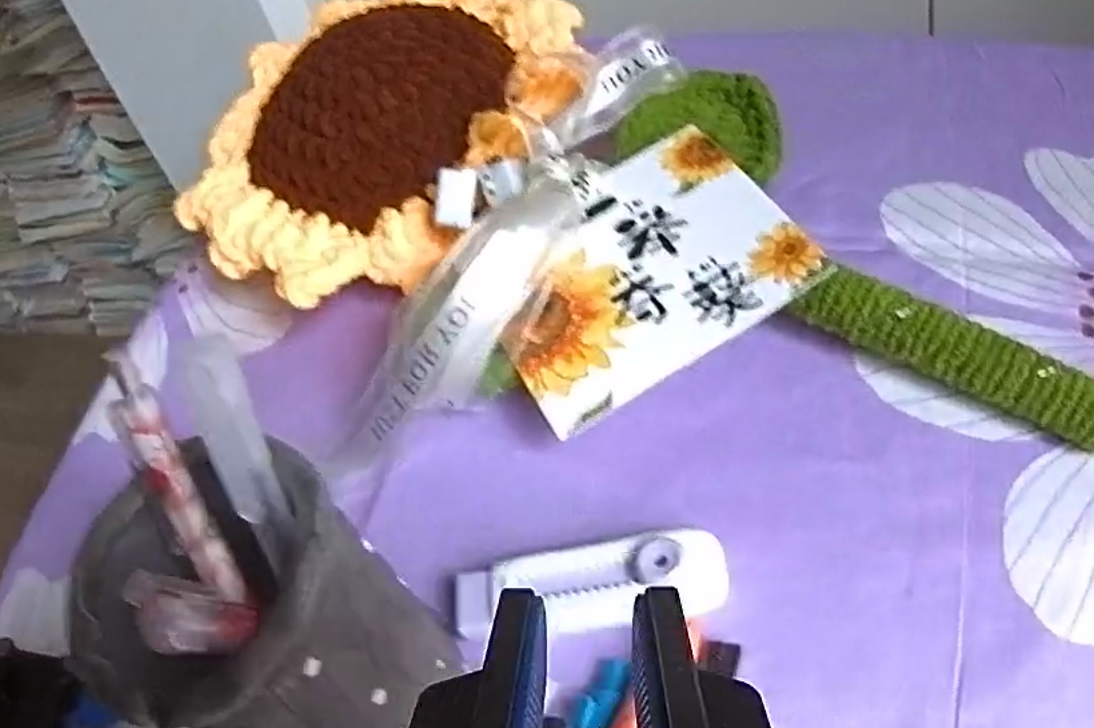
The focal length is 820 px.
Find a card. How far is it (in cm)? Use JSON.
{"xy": [678, 260], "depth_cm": 28.3}
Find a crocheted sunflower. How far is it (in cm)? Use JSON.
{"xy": [315, 187], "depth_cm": 32.6}
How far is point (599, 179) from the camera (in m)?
0.308
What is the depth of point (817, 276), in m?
0.265
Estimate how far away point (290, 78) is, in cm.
33.6
